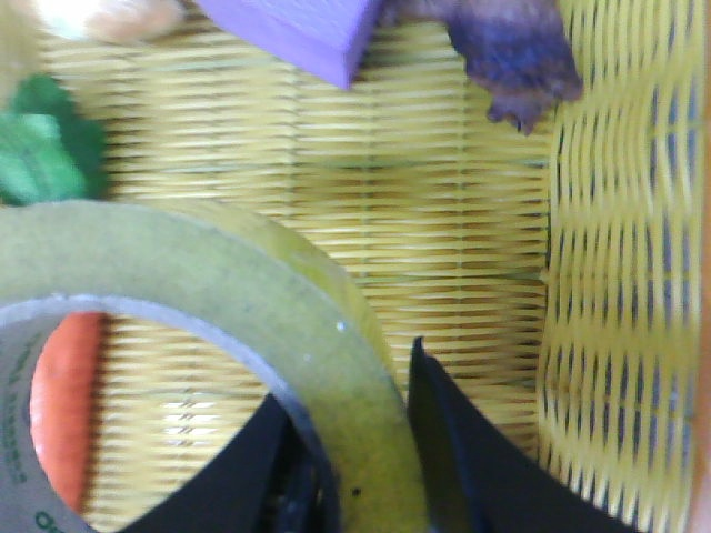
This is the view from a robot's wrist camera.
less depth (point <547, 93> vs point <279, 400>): point <279, 400>
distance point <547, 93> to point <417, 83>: 5.3 cm
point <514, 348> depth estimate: 22.7 cm
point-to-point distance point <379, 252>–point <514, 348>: 6.8 cm
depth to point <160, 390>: 23.2 cm
